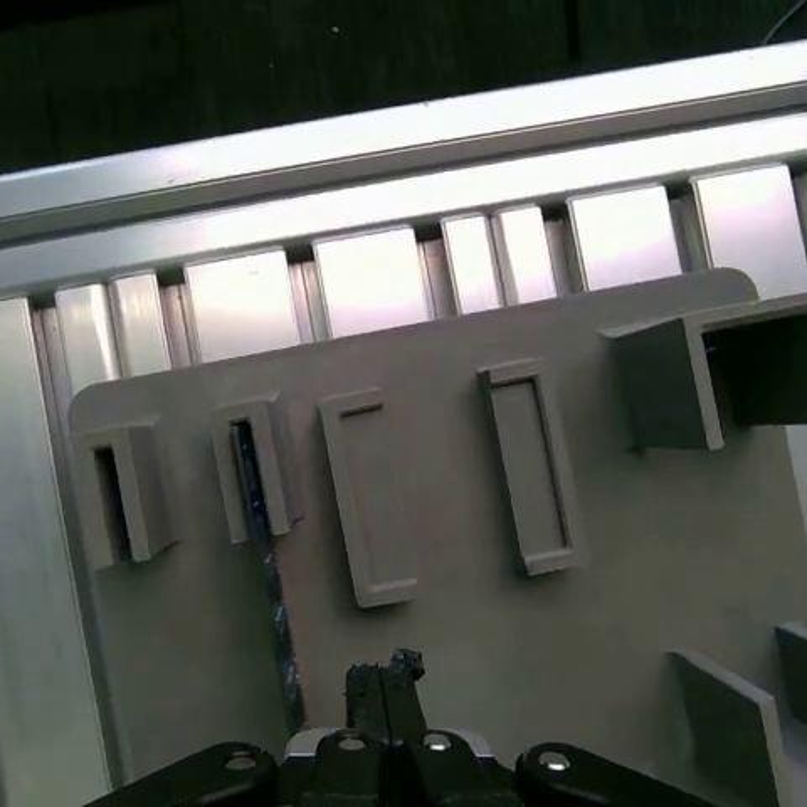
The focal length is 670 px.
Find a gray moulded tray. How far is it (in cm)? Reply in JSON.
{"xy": [495, 496], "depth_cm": 19.4}
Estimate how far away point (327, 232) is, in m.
0.201
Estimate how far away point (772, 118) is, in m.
0.205
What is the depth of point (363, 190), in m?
0.201
